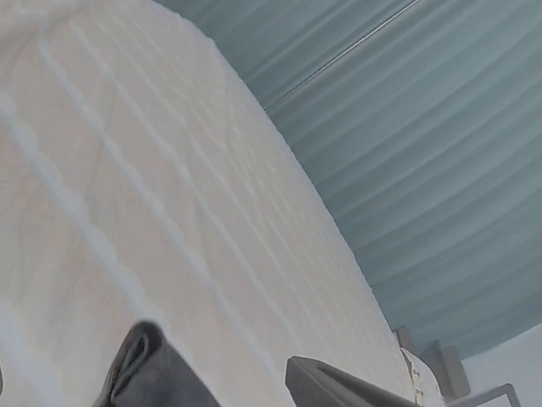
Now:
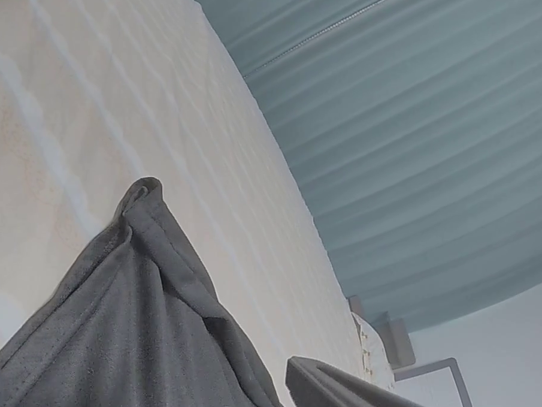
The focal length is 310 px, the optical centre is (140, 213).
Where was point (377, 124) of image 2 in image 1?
[413, 144]
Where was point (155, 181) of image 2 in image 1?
[158, 330]
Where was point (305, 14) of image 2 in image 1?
[326, 34]
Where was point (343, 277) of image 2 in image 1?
[389, 309]
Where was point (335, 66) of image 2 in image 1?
[363, 87]
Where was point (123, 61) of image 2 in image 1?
[121, 141]
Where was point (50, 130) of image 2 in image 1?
[5, 295]
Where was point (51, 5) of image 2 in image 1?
[20, 86]
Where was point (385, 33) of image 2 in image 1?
[411, 45]
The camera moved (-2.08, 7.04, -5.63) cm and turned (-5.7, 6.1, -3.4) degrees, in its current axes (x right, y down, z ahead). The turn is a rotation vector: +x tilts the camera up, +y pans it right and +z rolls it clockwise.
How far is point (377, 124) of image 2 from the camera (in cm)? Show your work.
Same point in image 1: (413, 144)
Lens distortion: too large to triangulate
Depth ~ 117.2 cm
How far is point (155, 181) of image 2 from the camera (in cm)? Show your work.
Same point in image 1: (158, 330)
Lens distortion: small
Corrected for the turn = (158, 330) rotated by (5.7, -6.1, 3.4) degrees = (119, 296)
Parallax in y = 296 - 181 = 115 px
Pixels from centre = 296 - 213 = 83 px
Depth = (focal length * move down - pixels from centre * move ahead) / parallax = (310 * 7.04 - 83 * (-5.63)) / 115 = (2182.4 - (-467.29)) / 115 = 2649.69 / 115 = 23.0 cm
